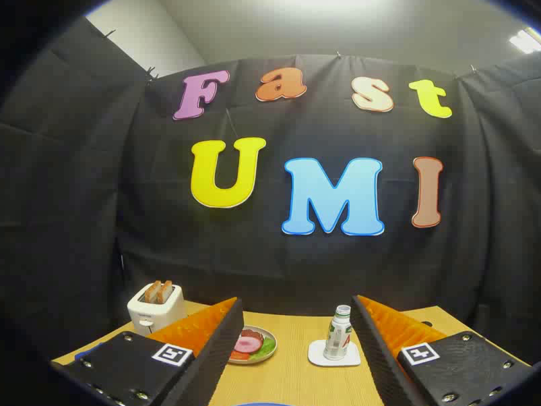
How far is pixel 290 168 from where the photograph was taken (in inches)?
29.59

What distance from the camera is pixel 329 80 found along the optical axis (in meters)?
0.787

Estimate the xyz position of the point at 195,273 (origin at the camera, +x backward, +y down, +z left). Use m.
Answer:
(-0.797, 0.310, 0.305)

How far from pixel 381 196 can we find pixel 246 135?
22.18 inches

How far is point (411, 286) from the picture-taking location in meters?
0.634

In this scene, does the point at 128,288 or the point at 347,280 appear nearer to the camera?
the point at 347,280

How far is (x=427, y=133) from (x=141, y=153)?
4.186 feet

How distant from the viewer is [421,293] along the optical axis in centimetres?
62.3

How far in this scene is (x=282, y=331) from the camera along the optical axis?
1.954 ft

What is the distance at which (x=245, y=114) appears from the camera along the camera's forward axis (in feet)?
2.742

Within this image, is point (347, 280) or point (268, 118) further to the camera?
point (268, 118)

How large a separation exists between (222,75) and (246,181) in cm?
65.1

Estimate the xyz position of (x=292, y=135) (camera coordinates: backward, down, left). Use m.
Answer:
(-0.787, -0.290, -0.076)

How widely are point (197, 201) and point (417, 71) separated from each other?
1.235 metres

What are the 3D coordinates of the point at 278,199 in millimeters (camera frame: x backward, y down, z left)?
(-759, -12, -27)

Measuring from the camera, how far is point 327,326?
23.93 inches

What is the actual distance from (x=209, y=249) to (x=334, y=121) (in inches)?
28.43

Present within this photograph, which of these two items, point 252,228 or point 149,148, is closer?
point 252,228

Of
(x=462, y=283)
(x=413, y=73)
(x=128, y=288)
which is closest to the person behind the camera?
(x=462, y=283)

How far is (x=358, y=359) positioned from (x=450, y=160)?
87.4 centimetres

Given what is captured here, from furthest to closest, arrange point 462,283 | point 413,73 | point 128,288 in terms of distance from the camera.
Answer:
1. point 128,288
2. point 413,73
3. point 462,283

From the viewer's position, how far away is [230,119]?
2.777ft

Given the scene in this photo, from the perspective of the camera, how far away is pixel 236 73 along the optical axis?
874 millimetres
